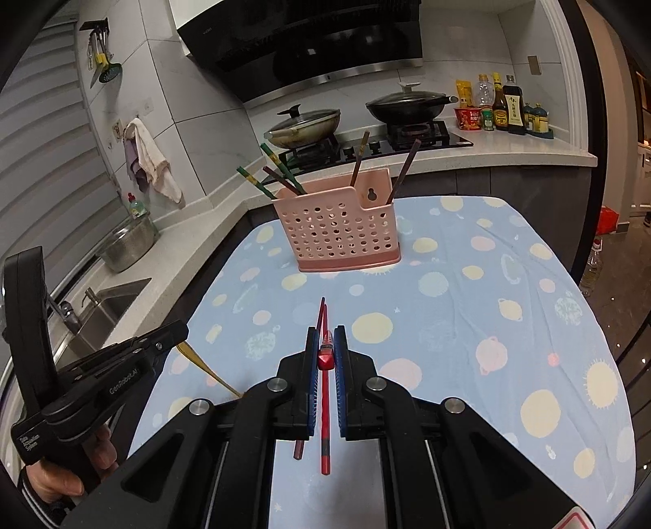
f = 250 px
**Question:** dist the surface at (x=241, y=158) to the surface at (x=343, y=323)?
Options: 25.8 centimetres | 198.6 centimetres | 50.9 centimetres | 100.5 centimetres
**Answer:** 100.5 centimetres

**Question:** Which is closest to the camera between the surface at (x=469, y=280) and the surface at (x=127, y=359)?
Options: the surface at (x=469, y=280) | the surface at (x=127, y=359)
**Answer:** the surface at (x=127, y=359)

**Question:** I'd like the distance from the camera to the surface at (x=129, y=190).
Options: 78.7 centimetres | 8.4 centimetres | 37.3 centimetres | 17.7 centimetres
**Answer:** 78.7 centimetres

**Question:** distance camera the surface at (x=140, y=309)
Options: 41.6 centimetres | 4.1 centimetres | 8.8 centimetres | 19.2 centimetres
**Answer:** 41.6 centimetres

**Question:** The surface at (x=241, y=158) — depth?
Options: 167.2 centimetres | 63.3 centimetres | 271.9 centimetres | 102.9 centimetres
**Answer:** 102.9 centimetres

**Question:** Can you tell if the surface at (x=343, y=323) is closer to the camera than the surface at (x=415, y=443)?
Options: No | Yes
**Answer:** No

